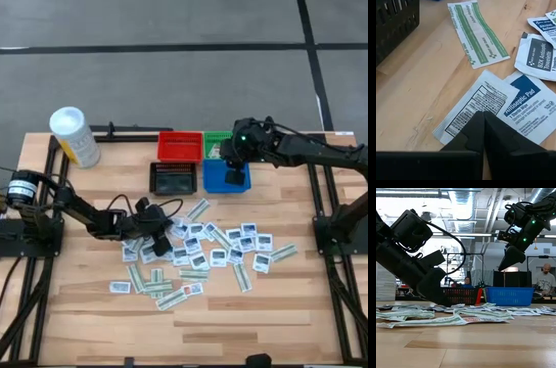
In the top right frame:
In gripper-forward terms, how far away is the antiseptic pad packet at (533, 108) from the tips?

0.9 cm

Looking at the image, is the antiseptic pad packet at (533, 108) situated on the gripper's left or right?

right

